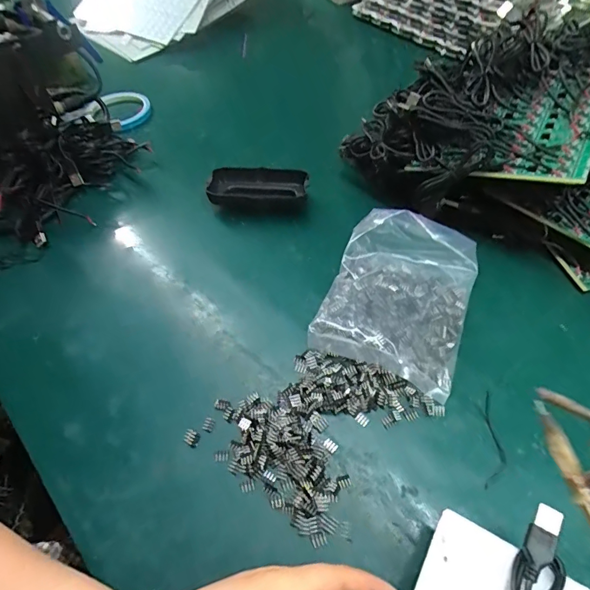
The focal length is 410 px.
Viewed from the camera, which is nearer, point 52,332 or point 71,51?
point 52,332

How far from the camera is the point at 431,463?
11.82 inches

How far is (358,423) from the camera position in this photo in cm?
31.8

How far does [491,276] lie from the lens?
394 mm

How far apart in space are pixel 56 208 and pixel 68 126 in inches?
4.01

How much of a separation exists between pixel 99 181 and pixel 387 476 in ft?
1.464

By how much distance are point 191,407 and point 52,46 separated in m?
0.458

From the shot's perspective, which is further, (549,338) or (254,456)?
(549,338)

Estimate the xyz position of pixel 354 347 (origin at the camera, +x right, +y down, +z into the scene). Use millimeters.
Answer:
(49, 44, 341)

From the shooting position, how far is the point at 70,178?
1.561 ft

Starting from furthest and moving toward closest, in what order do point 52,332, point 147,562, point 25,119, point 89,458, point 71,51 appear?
1. point 71,51
2. point 25,119
3. point 52,332
4. point 89,458
5. point 147,562

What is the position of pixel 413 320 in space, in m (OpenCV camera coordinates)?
(0.103, 0.022, 0.358)

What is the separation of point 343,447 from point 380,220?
0.216m

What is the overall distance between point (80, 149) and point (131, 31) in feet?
1.011

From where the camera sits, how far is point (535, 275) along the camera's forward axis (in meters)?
0.396

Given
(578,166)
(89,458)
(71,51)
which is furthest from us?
(71,51)

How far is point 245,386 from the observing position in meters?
0.339

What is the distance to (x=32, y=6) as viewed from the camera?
44.4cm

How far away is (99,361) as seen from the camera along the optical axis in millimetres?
355

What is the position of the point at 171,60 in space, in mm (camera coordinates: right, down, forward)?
(-208, -396, 697)

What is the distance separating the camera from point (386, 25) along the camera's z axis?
73.6 centimetres

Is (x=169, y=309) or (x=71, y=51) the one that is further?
(x=71, y=51)

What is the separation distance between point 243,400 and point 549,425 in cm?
22.4
